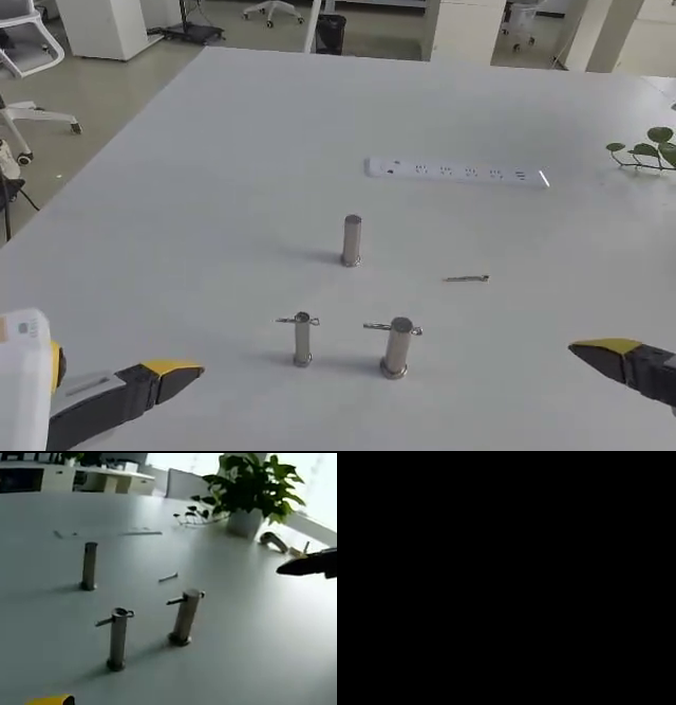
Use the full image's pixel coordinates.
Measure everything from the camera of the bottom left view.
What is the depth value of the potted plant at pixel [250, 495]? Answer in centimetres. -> I'd estimate 83.3 centimetres.
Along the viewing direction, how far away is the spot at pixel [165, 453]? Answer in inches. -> About 147.5 inches.
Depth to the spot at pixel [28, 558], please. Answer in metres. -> It's 0.382 metres away.
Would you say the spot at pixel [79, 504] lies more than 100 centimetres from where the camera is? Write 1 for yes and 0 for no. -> 0
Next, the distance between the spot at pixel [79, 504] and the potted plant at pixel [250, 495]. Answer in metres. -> I get 0.609 metres.
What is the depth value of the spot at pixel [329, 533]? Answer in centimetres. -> The camera is 204.9 centimetres from the spot at pixel [329, 533].
